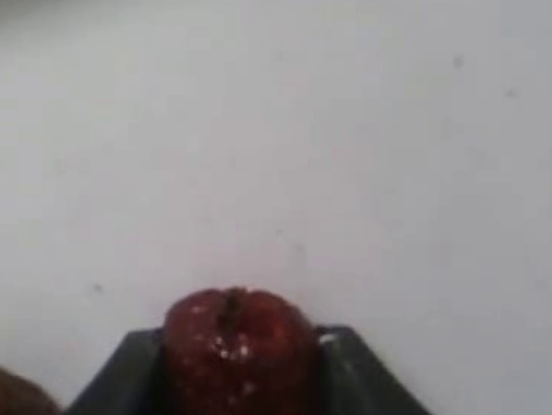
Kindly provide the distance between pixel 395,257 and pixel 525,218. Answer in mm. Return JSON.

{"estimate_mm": 20}

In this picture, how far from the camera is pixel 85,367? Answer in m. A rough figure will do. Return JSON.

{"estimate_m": 0.13}

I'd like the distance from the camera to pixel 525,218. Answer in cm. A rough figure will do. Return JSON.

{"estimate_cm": 11}

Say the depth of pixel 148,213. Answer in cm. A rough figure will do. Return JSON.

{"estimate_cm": 12}

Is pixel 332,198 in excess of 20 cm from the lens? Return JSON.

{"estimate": false}

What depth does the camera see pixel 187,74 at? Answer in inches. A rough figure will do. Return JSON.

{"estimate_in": 4}

